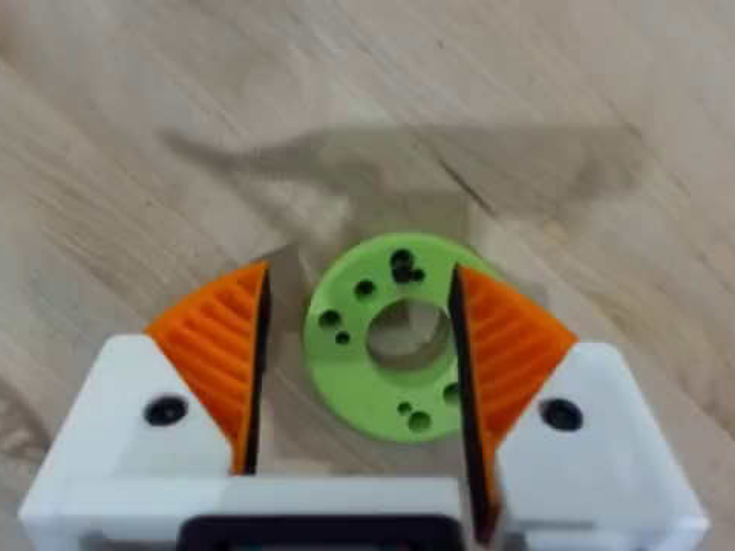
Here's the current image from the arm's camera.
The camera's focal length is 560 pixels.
| camera range to the point at (392, 187) | 24.3cm |
| estimated depth of the vegetable at (385, 331) | 25.2cm |
| the point at (630, 52) depth estimate | 24.2cm |
| distance the point at (636, 81) to the vegetable at (385, 331) | 15.4cm |
| camera depth of the point at (446, 446) | 26.4cm |
| the point at (170, 121) camera range | 23.0cm |
